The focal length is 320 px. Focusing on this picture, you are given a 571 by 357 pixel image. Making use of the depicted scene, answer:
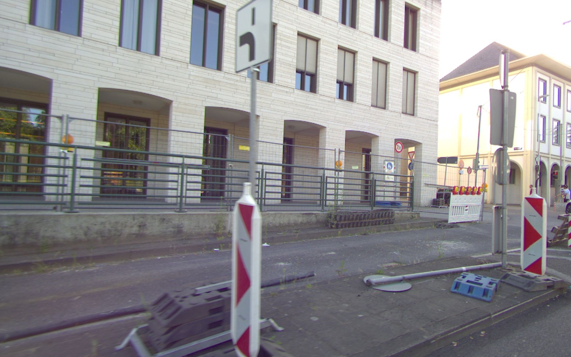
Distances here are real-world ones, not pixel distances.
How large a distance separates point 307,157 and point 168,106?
868 centimetres

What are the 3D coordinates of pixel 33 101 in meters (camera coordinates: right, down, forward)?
(-9.55, -2.82, 11.97)

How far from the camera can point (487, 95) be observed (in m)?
5.20

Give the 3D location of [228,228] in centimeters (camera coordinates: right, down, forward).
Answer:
(-133, 114, 745)

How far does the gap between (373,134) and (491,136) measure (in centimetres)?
1254

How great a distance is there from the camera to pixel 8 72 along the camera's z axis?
9957 mm

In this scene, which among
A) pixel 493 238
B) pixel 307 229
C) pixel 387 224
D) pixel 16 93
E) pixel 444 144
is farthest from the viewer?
pixel 444 144

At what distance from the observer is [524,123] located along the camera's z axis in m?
25.9

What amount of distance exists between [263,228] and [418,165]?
563 inches

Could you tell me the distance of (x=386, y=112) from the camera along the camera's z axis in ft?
57.8

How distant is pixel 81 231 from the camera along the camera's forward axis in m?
5.81

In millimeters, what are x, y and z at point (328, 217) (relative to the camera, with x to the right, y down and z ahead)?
(1183, 1055, 8811)

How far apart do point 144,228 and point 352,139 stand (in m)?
15.5

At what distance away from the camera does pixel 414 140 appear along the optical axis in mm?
19307

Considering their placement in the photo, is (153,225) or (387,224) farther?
(387,224)

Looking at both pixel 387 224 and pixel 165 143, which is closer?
pixel 387 224

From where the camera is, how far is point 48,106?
12.1 metres

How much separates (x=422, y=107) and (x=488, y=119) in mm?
15128

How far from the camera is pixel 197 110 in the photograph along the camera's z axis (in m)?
12.2

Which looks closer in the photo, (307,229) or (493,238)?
(493,238)

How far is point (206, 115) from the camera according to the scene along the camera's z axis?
599 inches

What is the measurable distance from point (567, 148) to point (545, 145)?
4.43 metres

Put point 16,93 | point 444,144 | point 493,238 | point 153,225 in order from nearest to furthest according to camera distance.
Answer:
point 493,238 < point 153,225 < point 16,93 < point 444,144
